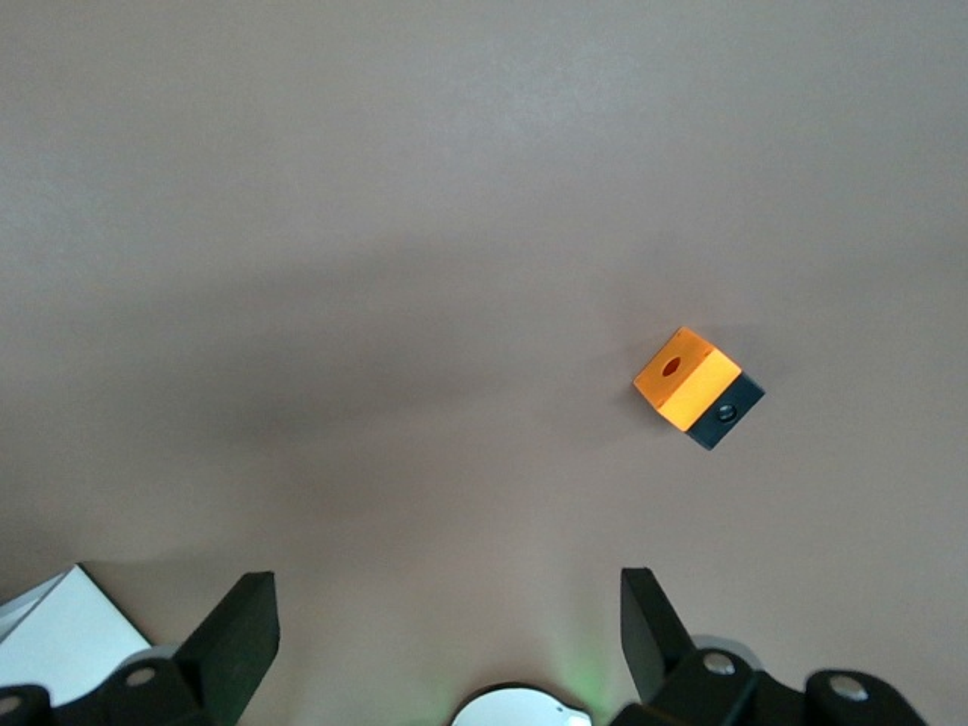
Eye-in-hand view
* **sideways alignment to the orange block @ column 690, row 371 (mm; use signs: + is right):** 186
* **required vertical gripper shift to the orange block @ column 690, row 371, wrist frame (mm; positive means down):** -16
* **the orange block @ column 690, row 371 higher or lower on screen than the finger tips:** higher
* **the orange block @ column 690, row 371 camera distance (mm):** 496
